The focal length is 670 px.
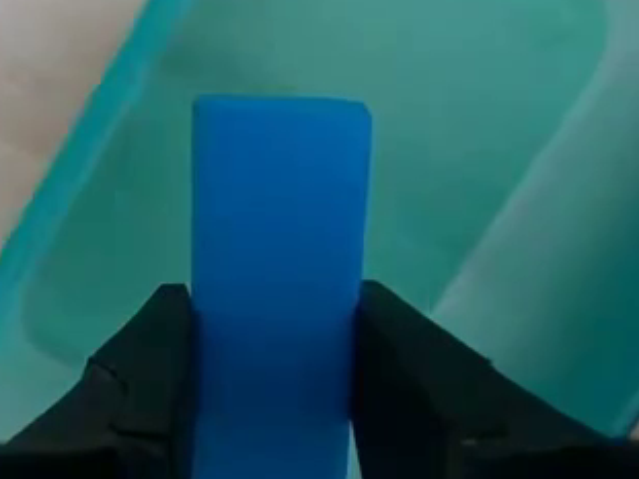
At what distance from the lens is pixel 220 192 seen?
0.086 meters

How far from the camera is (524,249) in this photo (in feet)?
0.696

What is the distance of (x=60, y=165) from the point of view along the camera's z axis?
6.56 inches

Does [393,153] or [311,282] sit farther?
[393,153]

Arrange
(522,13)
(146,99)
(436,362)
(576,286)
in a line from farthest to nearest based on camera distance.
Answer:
(576,286) > (522,13) > (146,99) > (436,362)

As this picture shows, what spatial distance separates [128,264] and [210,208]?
102 mm

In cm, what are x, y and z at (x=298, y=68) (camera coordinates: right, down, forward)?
(-0.6, -4.6, 17.7)

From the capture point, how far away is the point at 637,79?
20.2 cm

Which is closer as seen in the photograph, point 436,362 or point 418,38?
point 436,362

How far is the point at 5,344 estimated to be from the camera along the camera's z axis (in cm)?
17.6

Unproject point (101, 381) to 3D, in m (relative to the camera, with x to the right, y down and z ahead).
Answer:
(-0.023, 0.015, 0.068)

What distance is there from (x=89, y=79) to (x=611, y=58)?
5.76 inches

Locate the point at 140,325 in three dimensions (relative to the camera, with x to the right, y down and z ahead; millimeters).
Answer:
(-23, 11, 85)

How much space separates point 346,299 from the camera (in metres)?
0.092

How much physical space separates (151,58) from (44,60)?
27 millimetres

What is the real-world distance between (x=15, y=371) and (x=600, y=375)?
0.576 ft

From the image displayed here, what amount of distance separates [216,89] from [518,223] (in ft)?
0.324

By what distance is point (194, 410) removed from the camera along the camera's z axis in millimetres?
86

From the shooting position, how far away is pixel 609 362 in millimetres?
222

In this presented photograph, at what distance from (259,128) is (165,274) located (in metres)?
0.108

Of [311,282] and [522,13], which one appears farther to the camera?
[522,13]

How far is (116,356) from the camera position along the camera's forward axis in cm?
7.5

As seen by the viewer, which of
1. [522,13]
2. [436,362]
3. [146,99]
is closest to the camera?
[436,362]
